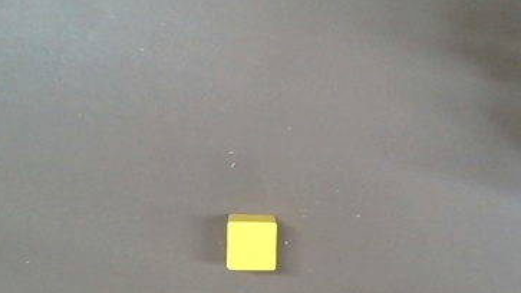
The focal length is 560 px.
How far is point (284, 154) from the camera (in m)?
0.603
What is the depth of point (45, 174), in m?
0.597
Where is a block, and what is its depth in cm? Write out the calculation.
Location: (249, 242)
Edge pixels: (251, 214), (251, 270)
Size in pixels = 270 - 214 = 56 px
Actual size ≈ 5.6 cm
Distance = focal length × actual size / size in pixels = 560 × 5.6 / 56 = 56.0 cm
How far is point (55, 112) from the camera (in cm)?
59.2
